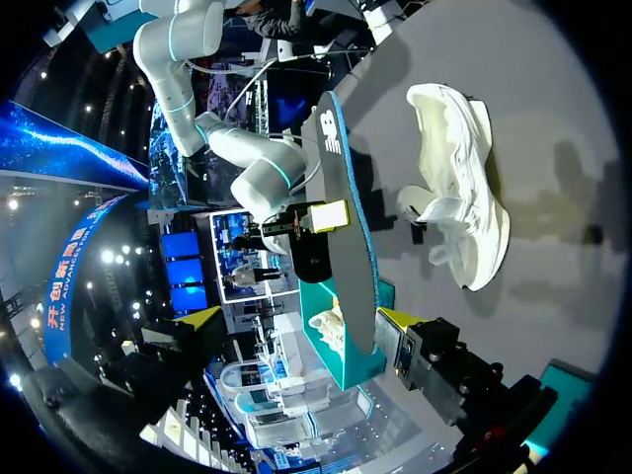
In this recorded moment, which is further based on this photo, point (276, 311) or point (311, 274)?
point (276, 311)

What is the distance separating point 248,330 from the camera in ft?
20.287

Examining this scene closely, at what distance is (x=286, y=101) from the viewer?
2138 millimetres

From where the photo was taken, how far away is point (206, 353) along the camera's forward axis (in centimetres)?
7.5

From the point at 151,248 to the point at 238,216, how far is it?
3116 millimetres

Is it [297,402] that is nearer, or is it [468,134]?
[468,134]

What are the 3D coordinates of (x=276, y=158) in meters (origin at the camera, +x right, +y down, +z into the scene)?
(-0.066, -0.160, 0.406)

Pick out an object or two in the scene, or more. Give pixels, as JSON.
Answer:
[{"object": "table", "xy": [552, 118]}]

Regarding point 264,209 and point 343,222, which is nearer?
point 343,222

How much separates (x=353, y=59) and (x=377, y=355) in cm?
226.8

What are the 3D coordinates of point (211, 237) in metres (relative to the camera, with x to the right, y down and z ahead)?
(-3.039, 0.036, 6.060)

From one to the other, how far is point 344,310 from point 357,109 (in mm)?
526

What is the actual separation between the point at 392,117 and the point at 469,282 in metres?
0.366

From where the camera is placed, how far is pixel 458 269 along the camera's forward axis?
236mm

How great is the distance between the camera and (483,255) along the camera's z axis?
0.192 metres

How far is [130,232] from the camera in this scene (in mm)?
4342

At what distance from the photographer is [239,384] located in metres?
4.306

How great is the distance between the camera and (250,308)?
6.313 m
